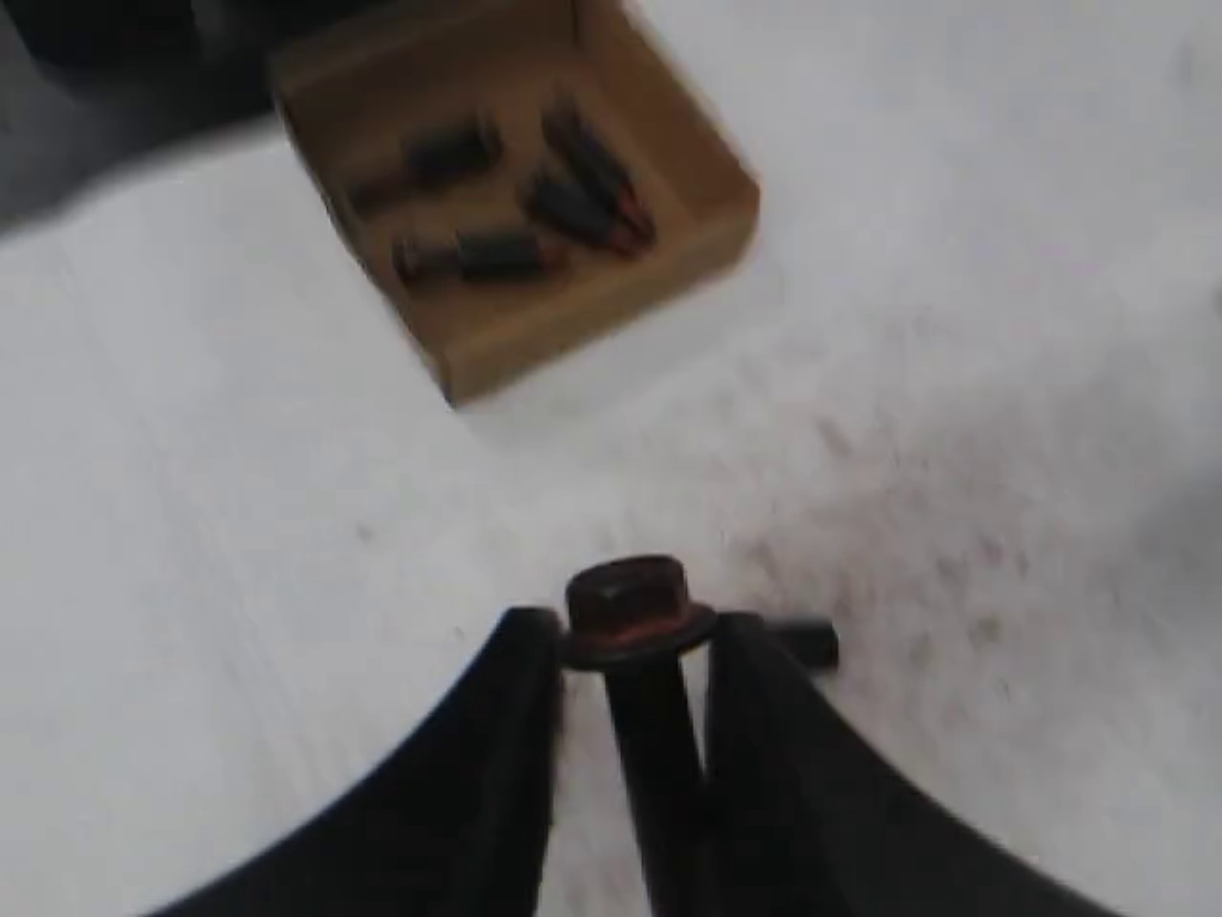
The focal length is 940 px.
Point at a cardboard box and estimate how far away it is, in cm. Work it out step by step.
Position in the image: (396, 71)
Endpoints: (346, 240), (673, 74)
Apparent size = sqrt((673 - 346)^2 + (240 - 74)^2) = 367 px
Real size: about 19.1 cm
Distance = focal length * real size / apparent size = 940 * 19.1 / 367 = 48.9 cm
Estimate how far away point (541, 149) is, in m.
0.53
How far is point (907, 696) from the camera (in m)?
0.38
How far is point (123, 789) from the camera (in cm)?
35.1
